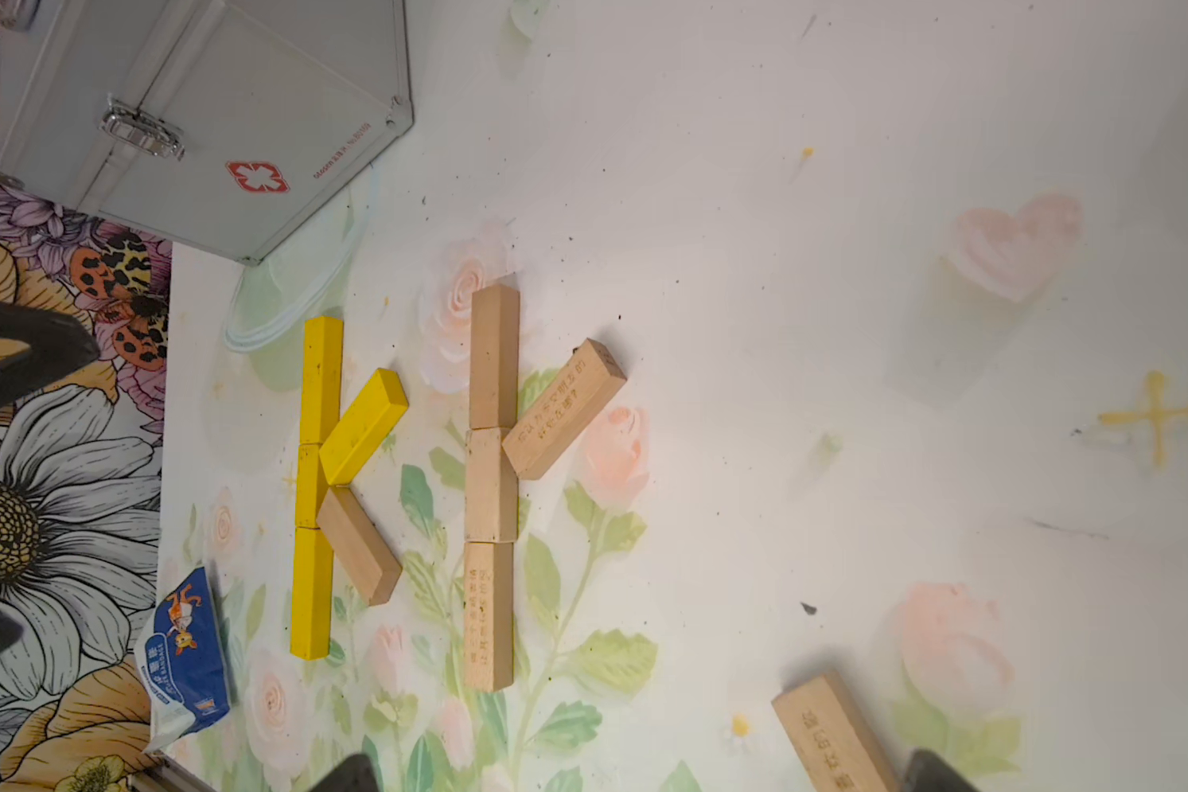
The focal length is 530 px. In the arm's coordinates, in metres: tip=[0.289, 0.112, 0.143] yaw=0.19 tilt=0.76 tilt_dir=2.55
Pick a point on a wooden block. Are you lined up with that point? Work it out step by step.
Wooden block: pixel (590, 377)
Going straight down, the gripper lands at: (835, 622)
Gap right in the image ~ -0.112 m
Gap up in the image ~ 0.098 m
Image right, in the arm's axes = (cos(yaw), sin(yaw)) = (cos(0.19), sin(0.19)) = (0.982, 0.189)
Image up, in the arm's axes = (-sin(yaw), cos(yaw)) = (-0.189, 0.982)
Move = gap right * image right + gap up * image up = -0.112 * (0.982, 0.189) + 0.098 * (-0.189, 0.982) = (-0.129, 0.075) m
Goal = tip + move = (0.289, 0.112) + (-0.129, 0.075) = (0.160, 0.187) m
Length of the move = sqrt((-0.129)**2 + 0.075**2) = 0.149 m
Lined up (within 0.02 m)? 0.149 >= 0.02, so no
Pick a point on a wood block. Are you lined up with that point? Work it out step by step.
Wood block: pixel (362, 550)
Going straight down, the gripper lands at: (835, 622)
Gap right in the image ~ -0.305 m
Gap up in the image ~ 0.008 m
Image right, in the arm's axes = (cos(yaw), sin(yaw)) = (cos(0.19), sin(0.19)) = (0.982, 0.189)
Image up, in the arm's axes = (-sin(yaw), cos(yaw)) = (-0.189, 0.982)
Move = gap right * image right + gap up * image up = -0.305 * (0.982, 0.189) + 0.008 * (-0.189, 0.982) = (-0.301, -0.050) m
Goal = tip + move = (0.289, 0.112) + (-0.301, -0.050) = (-0.012, 0.062) m
Length of the move = sqrt((-0.301)**2 + (-0.050)**2) = 0.305 m
Lined up (within 0.02 m)? 0.305 >= 0.02, so no
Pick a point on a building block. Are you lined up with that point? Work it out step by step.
Building block: pixel (378, 407)
Going straight down, the gripper lands at: (835, 622)
Gap right in the image ~ -0.292 m
Gap up in the image ~ 0.097 m
Image right, in the arm's axes = (cos(yaw), sin(yaw)) = (cos(0.19), sin(0.19)) = (0.982, 0.189)
Image up, in the arm's axes = (-sin(yaw), cos(yaw)) = (-0.189, 0.982)
Move = gap right * image right + gap up * image up = -0.292 * (0.982, 0.189) + 0.097 * (-0.189, 0.982) = (-0.305, 0.040) m
Goal = tip + move = (0.289, 0.112) + (-0.305, 0.040) = (-0.016, 0.152) m
Length of the move = sqrt((-0.305)**2 + 0.040**2) = 0.308 m
Lined up (within 0.02 m)? 0.308 >= 0.02, so no
